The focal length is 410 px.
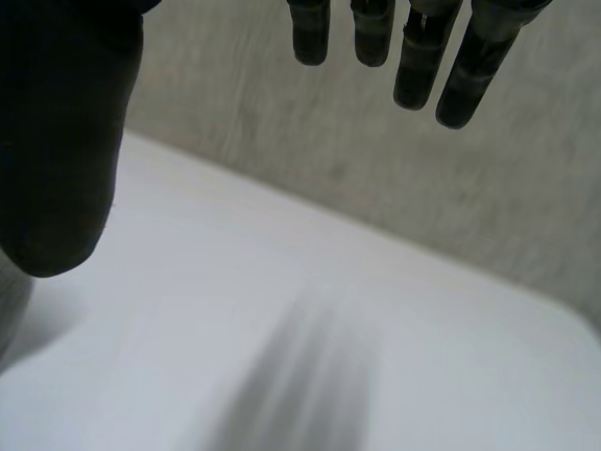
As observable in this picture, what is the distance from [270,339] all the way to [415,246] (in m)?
0.350

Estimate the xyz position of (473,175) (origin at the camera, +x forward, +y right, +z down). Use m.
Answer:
(0.649, 0.272, -0.078)

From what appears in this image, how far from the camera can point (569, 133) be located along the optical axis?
594 millimetres

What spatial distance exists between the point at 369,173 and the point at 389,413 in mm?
395

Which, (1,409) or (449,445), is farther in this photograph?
(449,445)

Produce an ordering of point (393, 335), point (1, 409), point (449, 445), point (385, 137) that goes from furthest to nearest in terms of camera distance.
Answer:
point (385, 137), point (393, 335), point (449, 445), point (1, 409)

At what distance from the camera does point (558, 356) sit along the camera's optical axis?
58.0cm

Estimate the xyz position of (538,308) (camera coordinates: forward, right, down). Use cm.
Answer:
(65.5, 37.5, 13.1)

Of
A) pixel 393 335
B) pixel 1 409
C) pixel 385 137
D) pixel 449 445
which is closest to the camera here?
pixel 1 409

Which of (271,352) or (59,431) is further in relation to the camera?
(271,352)

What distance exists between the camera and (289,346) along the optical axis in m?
0.437

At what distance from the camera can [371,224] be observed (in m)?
0.721

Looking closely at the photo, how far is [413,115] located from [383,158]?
0.269ft

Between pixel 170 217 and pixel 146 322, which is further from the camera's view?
pixel 170 217

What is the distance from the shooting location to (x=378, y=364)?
455 millimetres

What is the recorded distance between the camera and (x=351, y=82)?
65.2cm

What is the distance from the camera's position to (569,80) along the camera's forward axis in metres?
0.572

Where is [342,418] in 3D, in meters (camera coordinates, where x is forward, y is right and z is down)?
(0.385, 0.039, 0.178)

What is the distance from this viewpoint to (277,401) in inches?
14.81

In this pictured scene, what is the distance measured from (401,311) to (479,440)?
0.564 feet

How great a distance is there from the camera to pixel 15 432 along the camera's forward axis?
11.25 inches

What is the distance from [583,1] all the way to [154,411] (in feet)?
2.278

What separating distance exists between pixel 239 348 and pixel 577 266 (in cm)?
55.4
